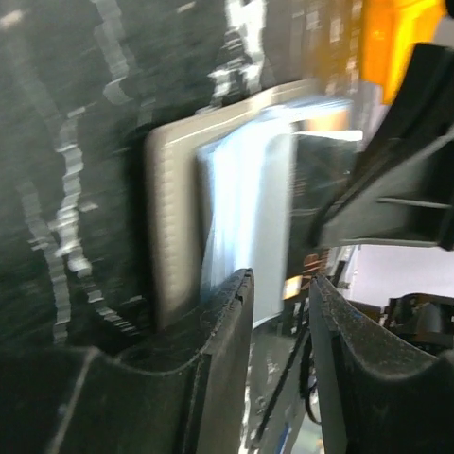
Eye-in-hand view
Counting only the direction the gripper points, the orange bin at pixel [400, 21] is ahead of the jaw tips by 29.2 cm.
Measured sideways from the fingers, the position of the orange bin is 10.4 cm to the right.
